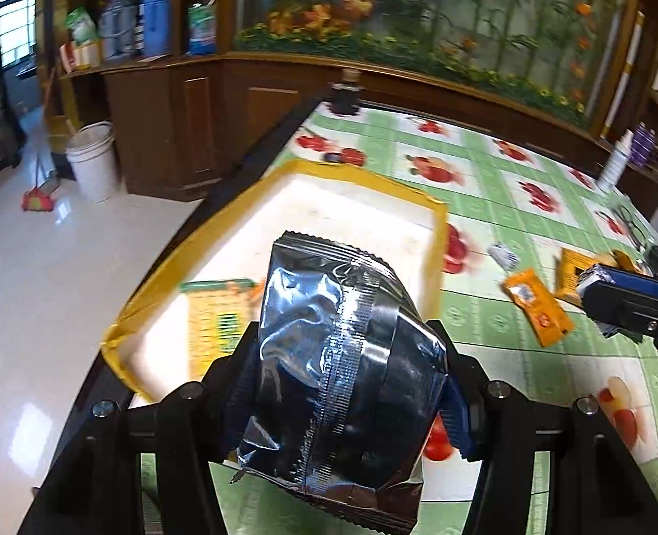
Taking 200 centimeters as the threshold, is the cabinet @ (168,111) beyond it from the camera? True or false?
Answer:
False.
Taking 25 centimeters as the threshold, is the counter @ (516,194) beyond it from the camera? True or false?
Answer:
True.
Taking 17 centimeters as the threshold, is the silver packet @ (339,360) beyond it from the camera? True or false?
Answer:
False.
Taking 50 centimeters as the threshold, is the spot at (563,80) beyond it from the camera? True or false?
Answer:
True.
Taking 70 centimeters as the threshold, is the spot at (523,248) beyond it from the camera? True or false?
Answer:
False.
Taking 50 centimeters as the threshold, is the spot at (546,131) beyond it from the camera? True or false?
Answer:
True.
